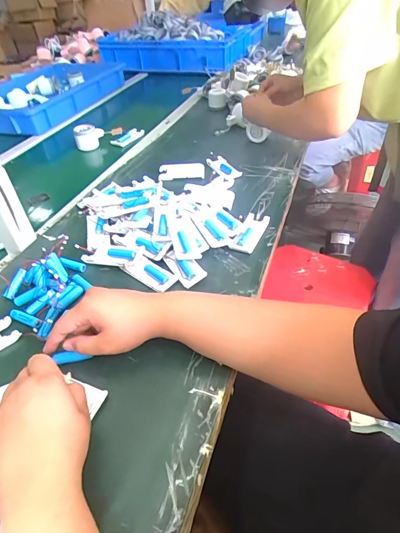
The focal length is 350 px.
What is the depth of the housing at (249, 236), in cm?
61.5
